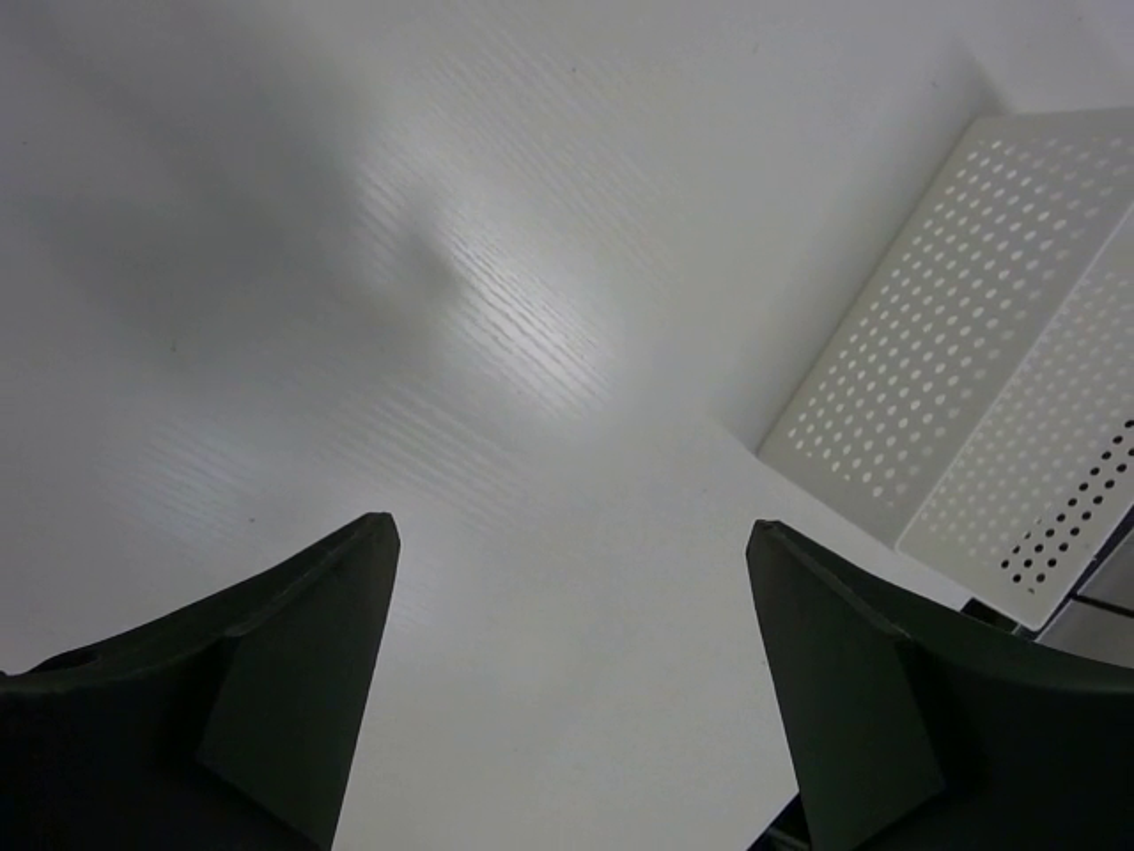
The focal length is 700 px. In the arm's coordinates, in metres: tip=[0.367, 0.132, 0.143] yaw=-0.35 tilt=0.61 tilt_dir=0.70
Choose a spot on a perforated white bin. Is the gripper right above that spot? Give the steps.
Perforated white bin: pixel (959, 421)
Spot straight below the gripper: (444, 368)
Error right in the image ≈ 0.188 m
Error up in the image ≈ -0.017 m
Image right, in the arm's axes = (cos(yaw), sin(yaw)) = (cos(-0.35), sin(-0.35)) = (0.939, -0.343)
Image up, in the arm's axes = (-sin(yaw), cos(yaw)) = (0.343, 0.939)
Move = error right × image right + error up × image up = 0.188 × (0.939, -0.343) + (-0.017) × (0.343, 0.939) = (0.171, -0.080) m
Goal = tip + move = (0.367, 0.132) + (0.171, -0.080) = (0.538, 0.052) m
Length of the move = √(0.171² + (-0.080)²) = 0.189 m
Lined up (within 0.02 m)? 0.189 ≥ 0.02, so no
